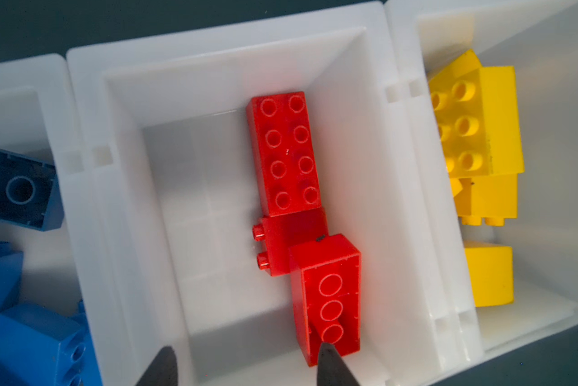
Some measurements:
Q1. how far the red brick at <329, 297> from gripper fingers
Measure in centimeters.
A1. 7.1

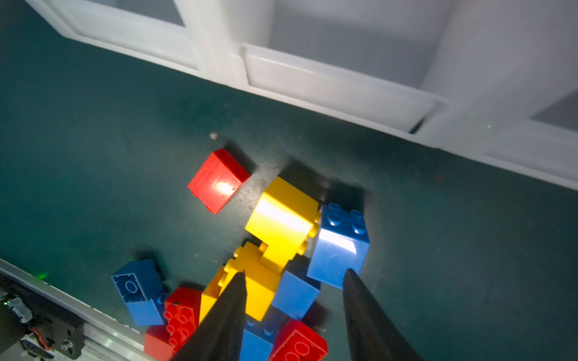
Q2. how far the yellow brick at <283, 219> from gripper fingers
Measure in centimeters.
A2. 4.4

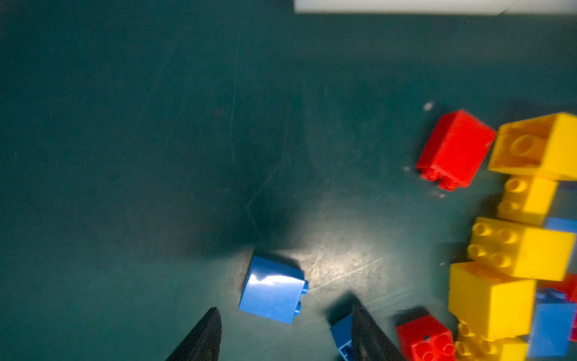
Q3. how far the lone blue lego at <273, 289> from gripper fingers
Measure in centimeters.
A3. 4.5

